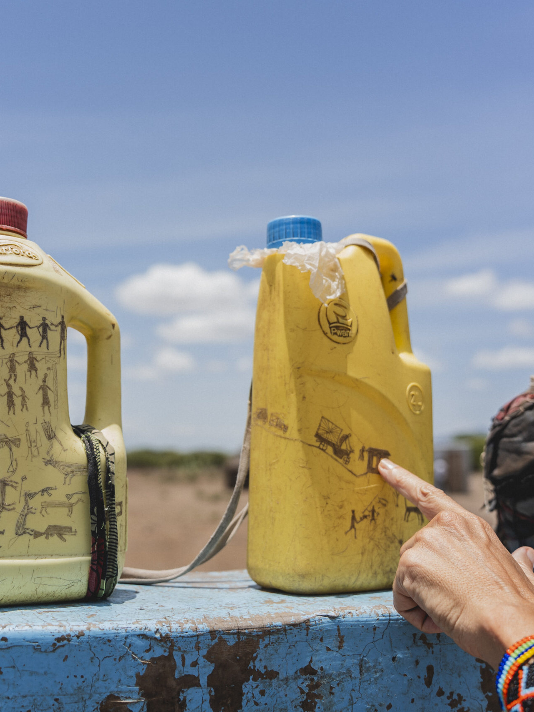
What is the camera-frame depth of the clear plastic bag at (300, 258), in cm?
67.7
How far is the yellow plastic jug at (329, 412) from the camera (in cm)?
68.1
